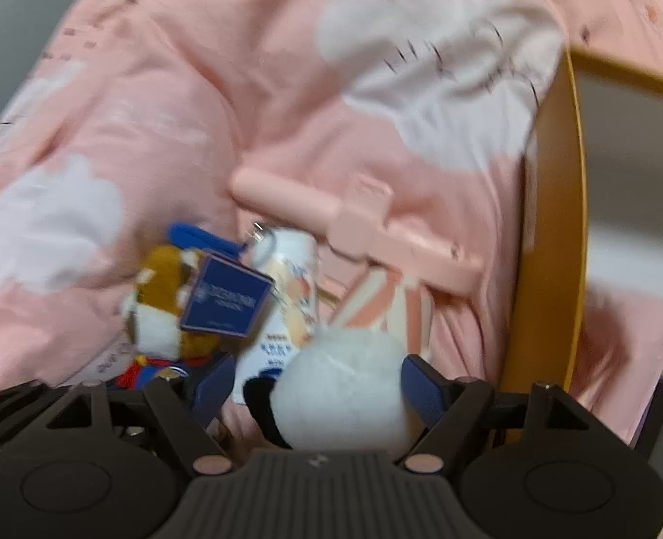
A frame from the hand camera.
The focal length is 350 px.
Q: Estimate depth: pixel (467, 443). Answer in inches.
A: about 2.5 inches
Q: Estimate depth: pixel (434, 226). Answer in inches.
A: about 8.4 inches
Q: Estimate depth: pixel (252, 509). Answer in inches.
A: about 1.7 inches
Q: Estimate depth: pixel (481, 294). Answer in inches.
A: about 8.0 inches
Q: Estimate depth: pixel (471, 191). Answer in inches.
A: about 8.2 inches
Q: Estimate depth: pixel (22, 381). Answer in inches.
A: about 5.0 inches
